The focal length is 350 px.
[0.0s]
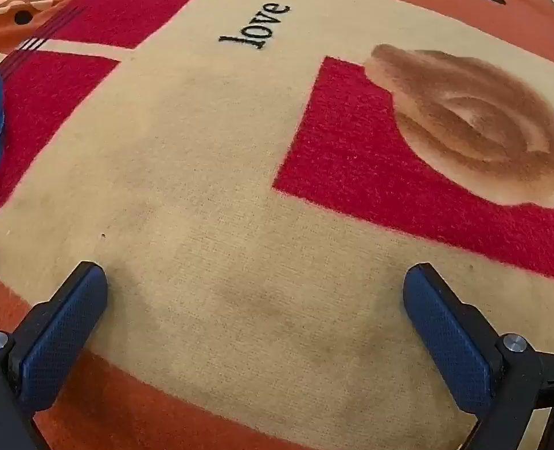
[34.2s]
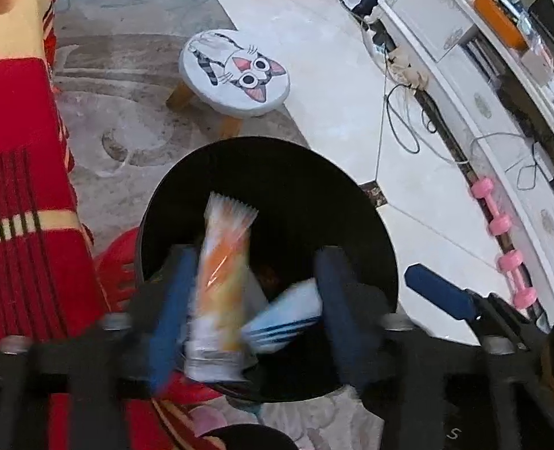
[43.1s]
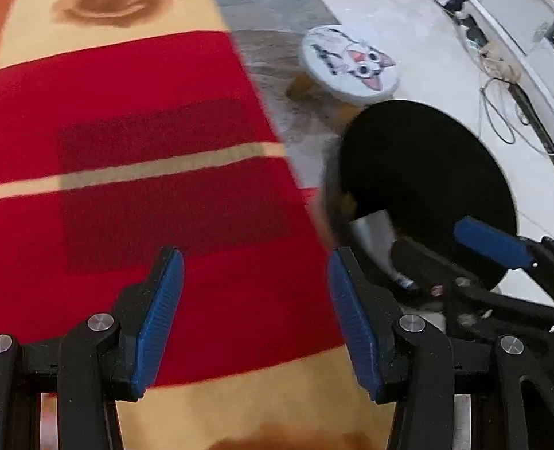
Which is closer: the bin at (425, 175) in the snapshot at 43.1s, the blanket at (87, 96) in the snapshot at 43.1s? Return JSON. {"estimate": "blanket"}
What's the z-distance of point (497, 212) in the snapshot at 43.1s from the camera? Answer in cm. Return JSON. {"estimate_cm": 31.7}
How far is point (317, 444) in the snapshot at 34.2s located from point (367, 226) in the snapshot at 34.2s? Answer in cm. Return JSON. {"estimate_cm": 60.7}
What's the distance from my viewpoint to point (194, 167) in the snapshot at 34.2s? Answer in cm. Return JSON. {"estimate_cm": 25.0}
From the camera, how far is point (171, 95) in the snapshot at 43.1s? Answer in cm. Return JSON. {"estimate_cm": 24.6}
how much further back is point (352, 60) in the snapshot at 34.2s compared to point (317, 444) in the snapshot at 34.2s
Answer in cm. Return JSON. {"estimate_cm": 63.2}
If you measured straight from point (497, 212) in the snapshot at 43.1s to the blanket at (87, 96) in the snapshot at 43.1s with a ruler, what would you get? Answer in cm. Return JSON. {"estimate_cm": 39.5}
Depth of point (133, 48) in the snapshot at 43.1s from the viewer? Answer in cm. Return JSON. {"estimate_cm": 25.6}
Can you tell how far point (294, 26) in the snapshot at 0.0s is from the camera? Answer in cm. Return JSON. {"estimate_cm": 17.8}
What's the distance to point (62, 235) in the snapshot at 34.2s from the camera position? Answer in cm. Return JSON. {"estimate_cm": 17.3}
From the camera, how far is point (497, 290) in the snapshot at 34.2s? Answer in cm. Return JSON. {"estimate_cm": 114.0}
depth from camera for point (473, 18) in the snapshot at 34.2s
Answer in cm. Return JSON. {"estimate_cm": 104.7}
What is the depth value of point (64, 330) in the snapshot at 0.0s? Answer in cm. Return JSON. {"estimate_cm": 7.9}
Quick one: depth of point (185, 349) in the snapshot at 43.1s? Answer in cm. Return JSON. {"estimate_cm": 18.6}
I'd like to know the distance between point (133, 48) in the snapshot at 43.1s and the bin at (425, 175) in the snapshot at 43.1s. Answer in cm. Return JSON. {"estimate_cm": 33.5}
